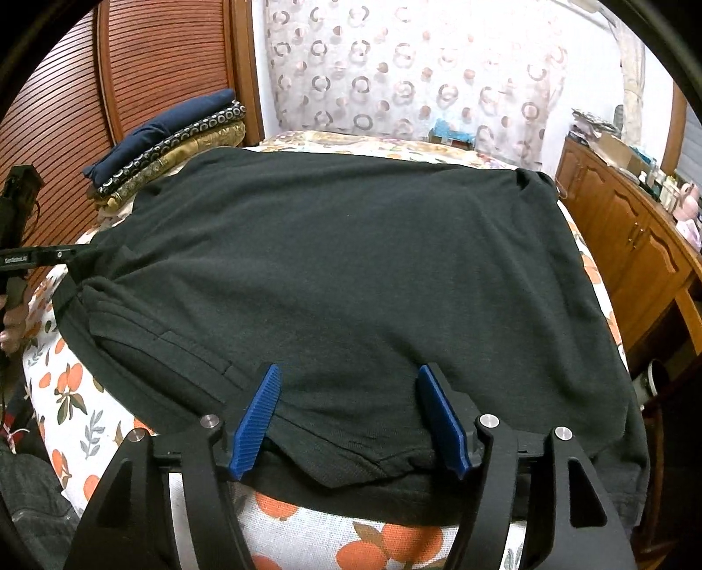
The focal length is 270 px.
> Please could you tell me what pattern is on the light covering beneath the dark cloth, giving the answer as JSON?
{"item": "light covering", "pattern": "orange fruits and leaves on a white background"}
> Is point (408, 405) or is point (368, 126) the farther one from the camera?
point (368, 126)
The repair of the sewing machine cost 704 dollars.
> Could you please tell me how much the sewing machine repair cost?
704 dollars
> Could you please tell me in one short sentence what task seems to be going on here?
A dark piece of cloth appears to be being folded or spread out using grippers.
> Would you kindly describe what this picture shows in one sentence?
Grippers are positioned around a dark cloth laid on a patterned covering, with a stack of folded fabrics, a curtain with ring shapes and wooden cabinets in the background.
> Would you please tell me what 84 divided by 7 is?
84 divided by 7 is 12.
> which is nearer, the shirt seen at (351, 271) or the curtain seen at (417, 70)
the shirt
